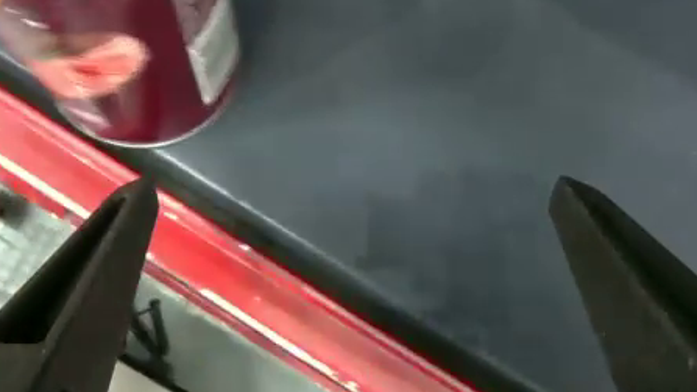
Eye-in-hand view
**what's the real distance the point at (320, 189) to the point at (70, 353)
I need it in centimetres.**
10.2

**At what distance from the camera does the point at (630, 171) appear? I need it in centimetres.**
19.3

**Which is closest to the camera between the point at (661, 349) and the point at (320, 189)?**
point at (661, 349)

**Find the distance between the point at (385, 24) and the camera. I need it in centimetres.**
19.3

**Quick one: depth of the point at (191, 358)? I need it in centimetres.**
101.2

